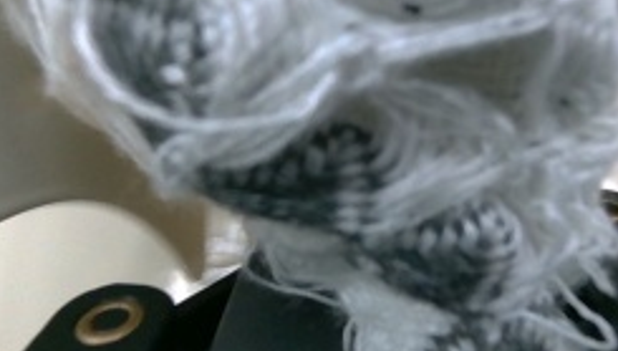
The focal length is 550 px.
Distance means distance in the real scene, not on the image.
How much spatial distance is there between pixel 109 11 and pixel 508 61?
0.127 ft

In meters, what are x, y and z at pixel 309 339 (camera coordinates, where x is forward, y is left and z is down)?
(0.062, 0.000, 0.018)

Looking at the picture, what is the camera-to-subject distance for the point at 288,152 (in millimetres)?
55

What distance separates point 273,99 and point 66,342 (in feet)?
0.122

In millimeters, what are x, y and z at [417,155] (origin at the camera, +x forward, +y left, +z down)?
(55, -11, -2)

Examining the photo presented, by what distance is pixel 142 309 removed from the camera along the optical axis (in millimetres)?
71

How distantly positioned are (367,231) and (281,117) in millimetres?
15

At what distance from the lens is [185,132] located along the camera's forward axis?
5.5 centimetres

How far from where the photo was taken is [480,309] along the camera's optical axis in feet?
0.192

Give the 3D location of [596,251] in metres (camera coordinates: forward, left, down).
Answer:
(0.062, -0.035, 0.009)

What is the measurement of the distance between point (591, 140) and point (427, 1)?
24 millimetres

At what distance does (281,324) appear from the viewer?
65 millimetres

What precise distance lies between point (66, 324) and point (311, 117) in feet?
0.129

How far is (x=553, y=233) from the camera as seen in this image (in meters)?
0.058

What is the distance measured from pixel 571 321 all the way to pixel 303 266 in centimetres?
3.2

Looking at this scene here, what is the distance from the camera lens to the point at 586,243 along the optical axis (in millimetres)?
61

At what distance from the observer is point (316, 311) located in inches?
2.59

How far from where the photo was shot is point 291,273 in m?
0.067
